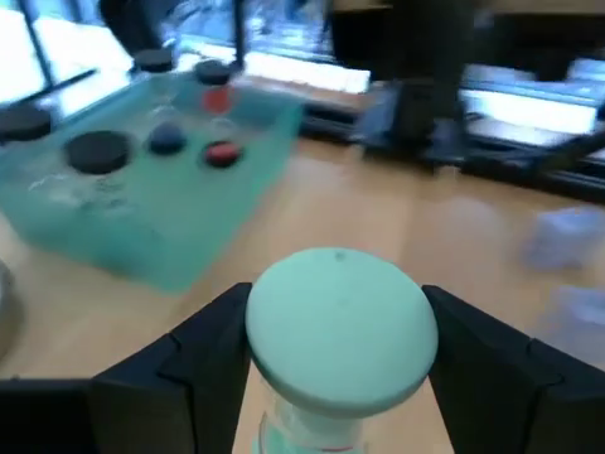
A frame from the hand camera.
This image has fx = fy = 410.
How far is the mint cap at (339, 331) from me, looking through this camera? 9 cm
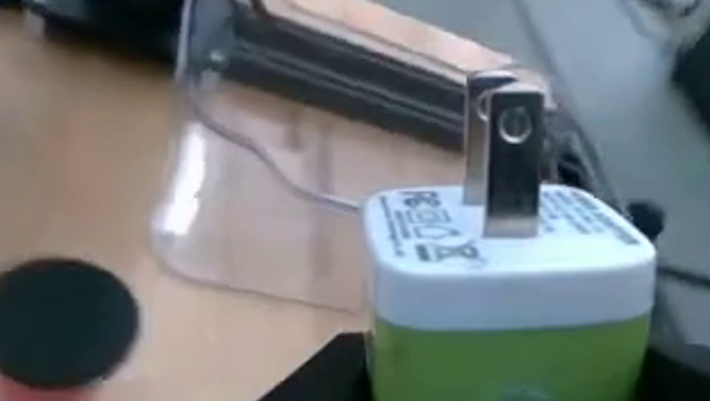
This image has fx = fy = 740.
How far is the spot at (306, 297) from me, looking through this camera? 42 cm
